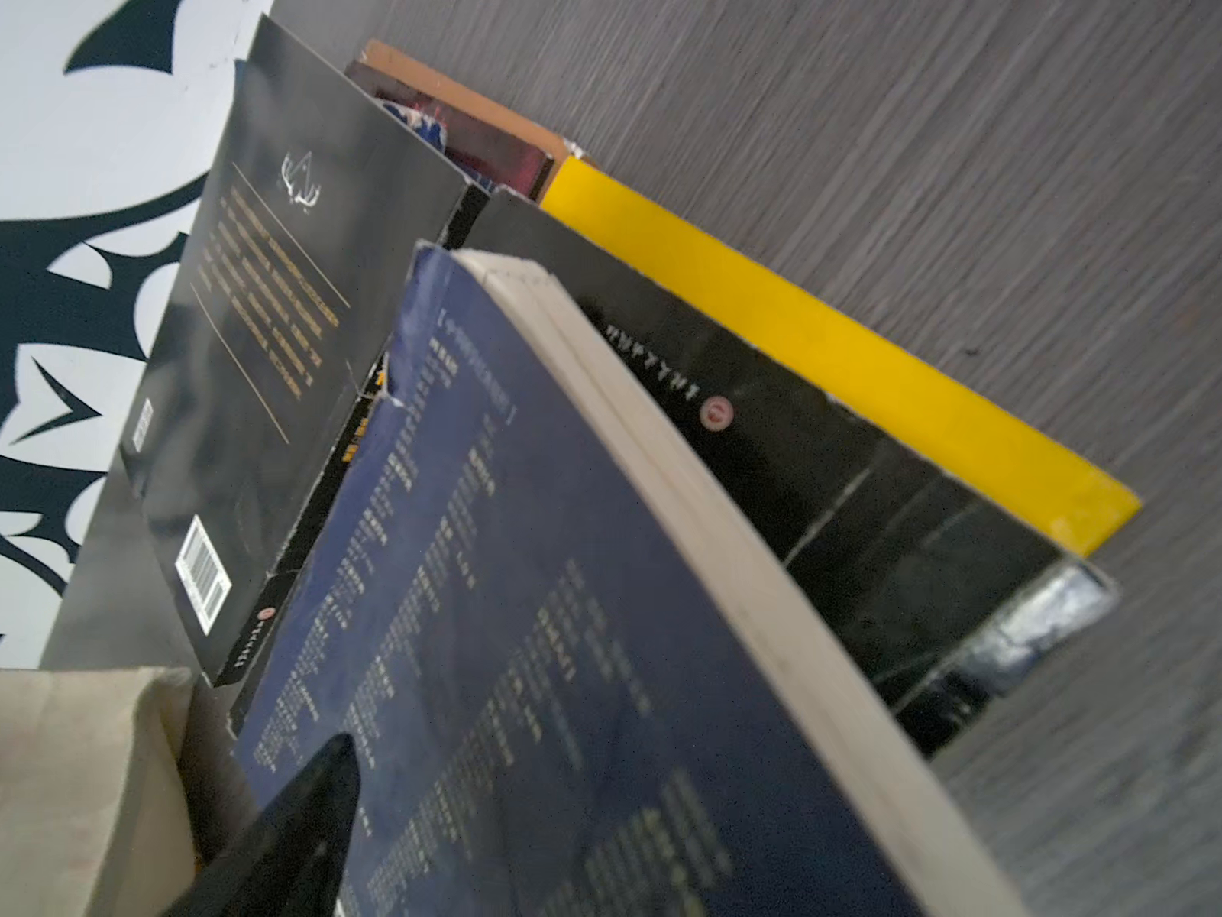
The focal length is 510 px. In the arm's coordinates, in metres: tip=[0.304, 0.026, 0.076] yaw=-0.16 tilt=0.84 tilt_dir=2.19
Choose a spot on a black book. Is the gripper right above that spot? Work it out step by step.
Black book: at (324, 199)
Where the gripper would land: (701, 673)
Gap right in the picture ~ -0.103 m
Gap up in the picture ~ 0.140 m
Picture right, in the arm's axes = (cos(yaw), sin(yaw)) = (cos(-0.16), sin(-0.16)) = (0.987, -0.159)
Picture up, in the arm's axes = (-sin(yaw), cos(yaw)) = (0.159, 0.987)
Move = gap right * picture right + gap up * picture up = -0.103 * (0.987, -0.159) + 0.140 * (0.159, 0.987) = (-0.079, 0.155) m
Goal = tip + move = (0.304, 0.026) + (-0.079, 0.155) = (0.225, 0.181) m
Distance to move = sqrt((-0.079)**2 + 0.155**2) = 0.174 m
Lined up (within 0.02 m)? 0.174 >= 0.02, so no
